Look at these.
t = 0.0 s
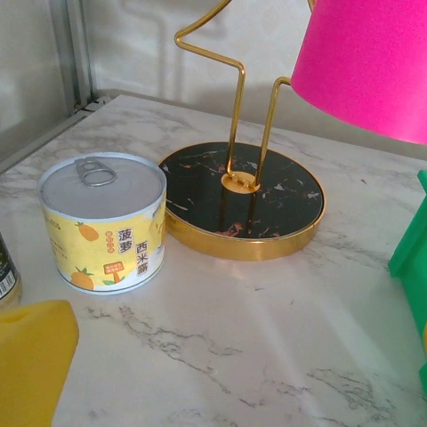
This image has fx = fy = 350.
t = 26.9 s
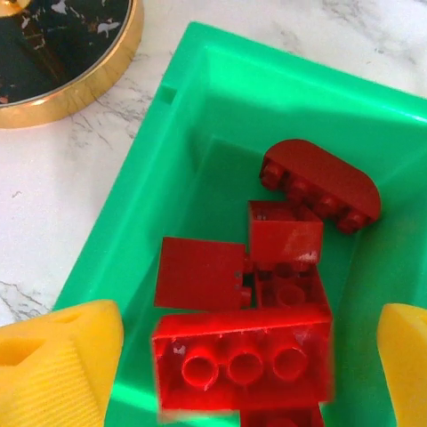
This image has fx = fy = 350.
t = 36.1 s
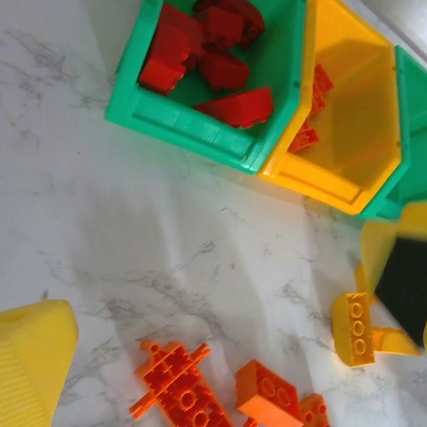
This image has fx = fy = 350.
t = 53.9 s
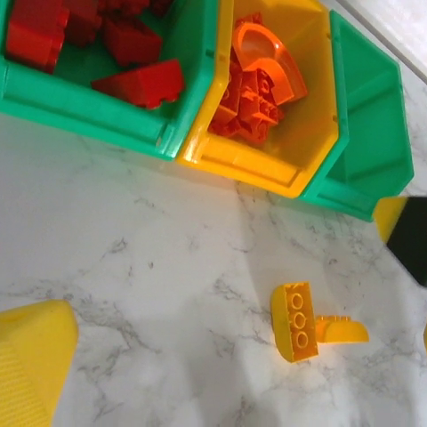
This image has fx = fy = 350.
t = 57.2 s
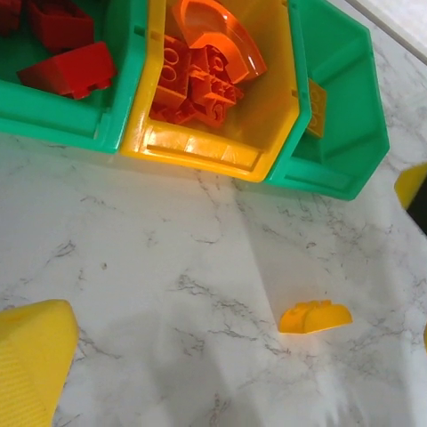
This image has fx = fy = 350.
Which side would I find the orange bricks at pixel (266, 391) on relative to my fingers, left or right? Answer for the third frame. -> Right.
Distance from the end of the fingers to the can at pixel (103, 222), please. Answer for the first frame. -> About 5.0 in.
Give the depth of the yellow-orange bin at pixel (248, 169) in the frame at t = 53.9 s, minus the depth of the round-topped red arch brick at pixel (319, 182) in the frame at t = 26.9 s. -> 4.3 in.
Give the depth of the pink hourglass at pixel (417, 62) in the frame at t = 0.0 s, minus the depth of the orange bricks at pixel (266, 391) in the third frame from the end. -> -5.0 in.
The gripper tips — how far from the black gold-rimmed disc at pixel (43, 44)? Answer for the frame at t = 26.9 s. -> About 7.8 in.
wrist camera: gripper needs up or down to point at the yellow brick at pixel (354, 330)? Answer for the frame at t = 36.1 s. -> Down.
